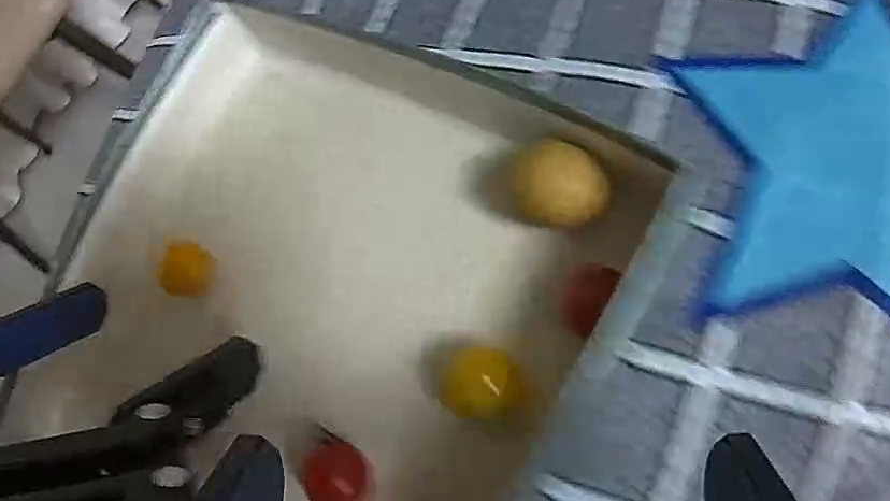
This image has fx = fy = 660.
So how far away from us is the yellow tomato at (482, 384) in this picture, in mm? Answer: 179 millimeters
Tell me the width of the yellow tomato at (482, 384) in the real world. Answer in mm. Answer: 25 millimeters
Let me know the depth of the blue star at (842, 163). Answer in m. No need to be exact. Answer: 0.17 meters
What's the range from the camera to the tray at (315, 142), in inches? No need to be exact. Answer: 9 inches
